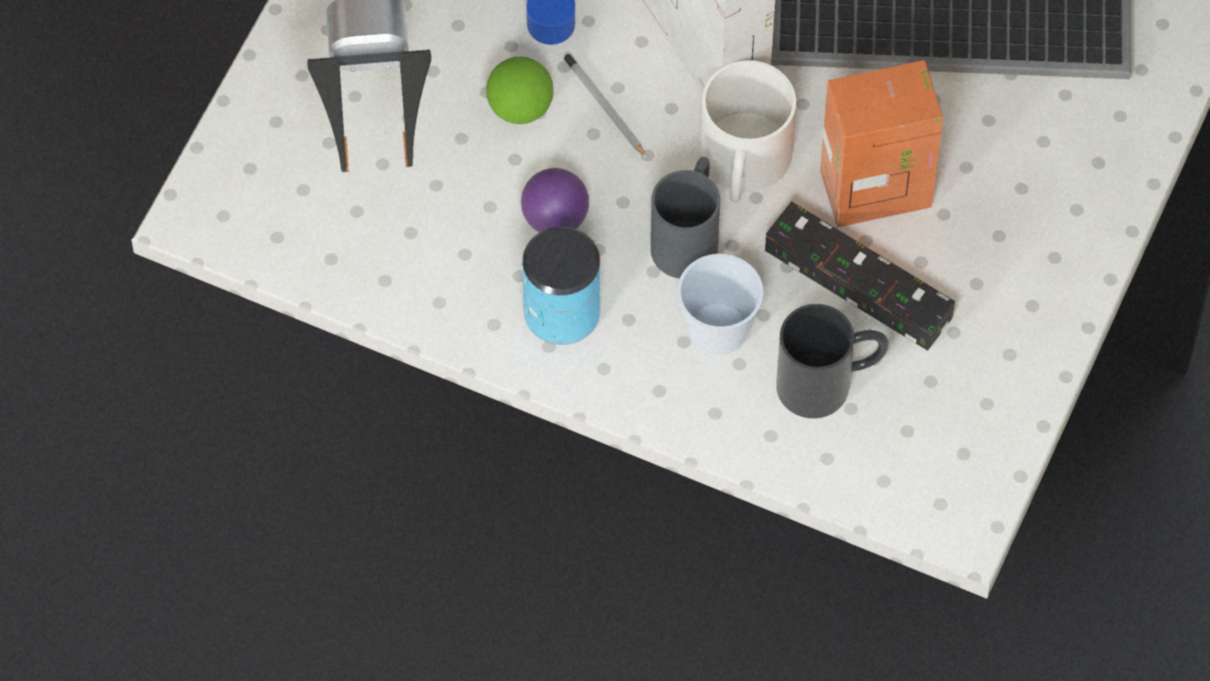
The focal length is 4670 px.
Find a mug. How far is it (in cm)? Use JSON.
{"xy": [684, 219], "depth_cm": 455.2}
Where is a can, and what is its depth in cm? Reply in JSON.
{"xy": [561, 285], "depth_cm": 440.1}
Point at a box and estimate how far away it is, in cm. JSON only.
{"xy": [881, 143], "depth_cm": 442.5}
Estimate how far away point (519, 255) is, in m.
4.541
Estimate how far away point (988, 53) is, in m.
4.631
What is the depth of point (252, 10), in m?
5.775
